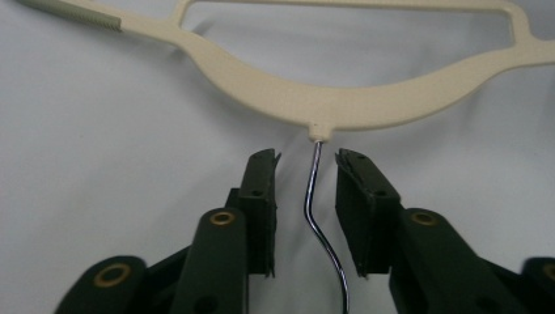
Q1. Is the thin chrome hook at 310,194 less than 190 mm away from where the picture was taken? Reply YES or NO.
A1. YES

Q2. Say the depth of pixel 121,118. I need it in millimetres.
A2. around 128 mm

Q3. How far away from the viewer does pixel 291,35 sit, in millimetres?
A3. around 156 mm

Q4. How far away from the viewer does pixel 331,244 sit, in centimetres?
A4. around 10.6 cm

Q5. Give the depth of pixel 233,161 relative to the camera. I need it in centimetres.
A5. around 12.1 cm

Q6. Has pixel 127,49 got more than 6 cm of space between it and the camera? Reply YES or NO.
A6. YES

